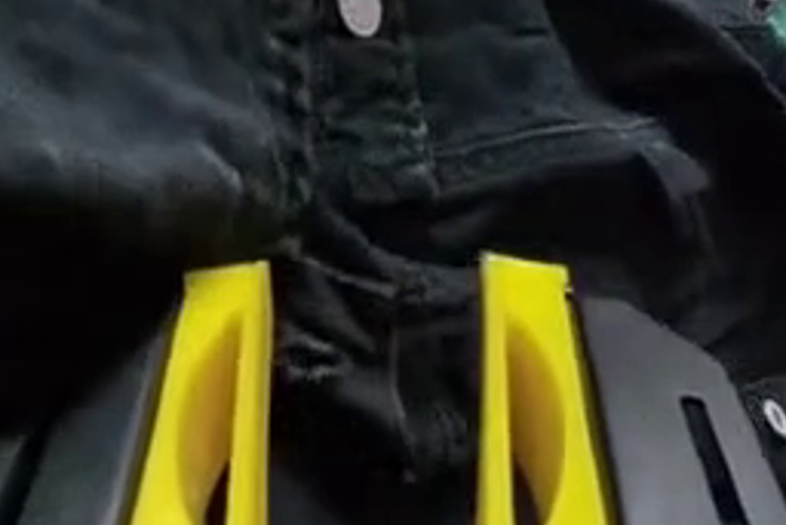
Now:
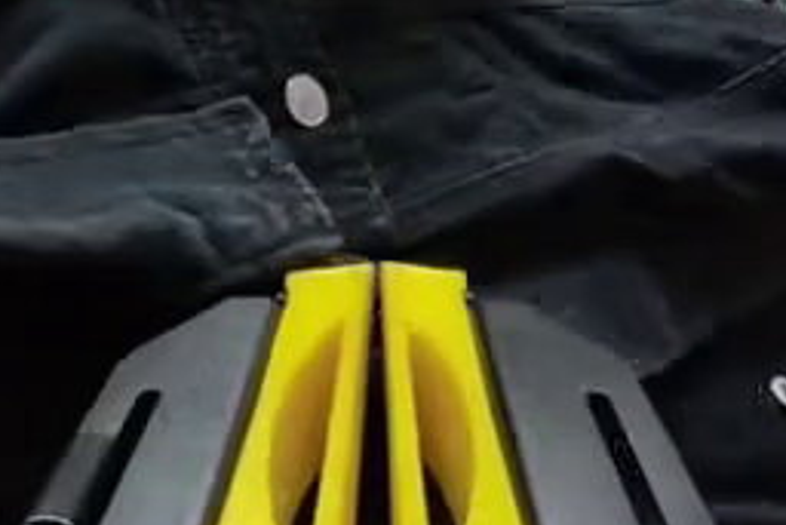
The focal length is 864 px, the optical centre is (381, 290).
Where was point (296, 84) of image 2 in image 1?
out of view
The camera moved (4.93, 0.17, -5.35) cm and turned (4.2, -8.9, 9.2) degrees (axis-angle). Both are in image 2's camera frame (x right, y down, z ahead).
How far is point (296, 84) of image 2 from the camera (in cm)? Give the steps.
Same point in image 1: out of view, so can't triangulate
Depth ≈ 29.8 cm
